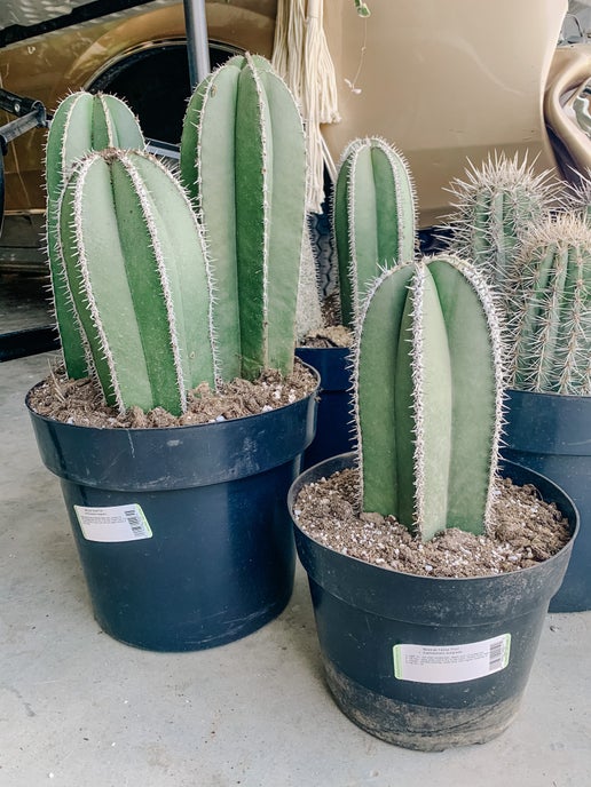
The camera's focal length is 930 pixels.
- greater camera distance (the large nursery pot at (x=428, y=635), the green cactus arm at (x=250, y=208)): green cactus arm
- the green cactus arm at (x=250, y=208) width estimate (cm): 10.5
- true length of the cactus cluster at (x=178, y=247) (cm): 35.4
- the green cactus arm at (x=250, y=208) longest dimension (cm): 32.3
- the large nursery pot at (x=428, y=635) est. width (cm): 24.8
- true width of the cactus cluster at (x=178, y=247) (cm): 25.2
